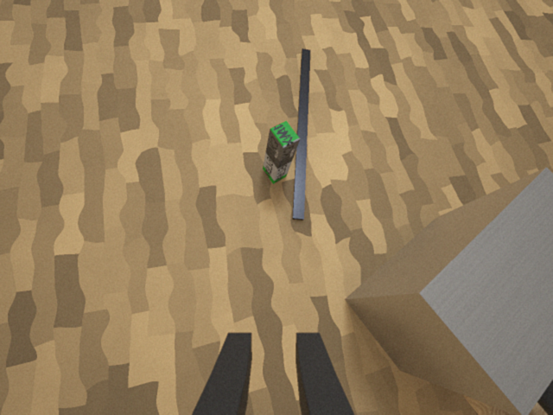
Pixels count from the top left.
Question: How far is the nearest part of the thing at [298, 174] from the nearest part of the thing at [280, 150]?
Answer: 0.008 meters

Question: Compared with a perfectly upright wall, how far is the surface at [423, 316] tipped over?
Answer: 0°

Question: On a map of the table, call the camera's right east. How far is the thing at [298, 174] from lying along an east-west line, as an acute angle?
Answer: 86°

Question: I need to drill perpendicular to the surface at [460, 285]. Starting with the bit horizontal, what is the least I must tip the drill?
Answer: 90°

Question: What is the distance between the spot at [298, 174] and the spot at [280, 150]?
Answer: 0.064 meters

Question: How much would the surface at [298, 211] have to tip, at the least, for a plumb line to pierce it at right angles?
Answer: 2°

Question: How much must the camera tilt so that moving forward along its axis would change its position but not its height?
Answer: 69°

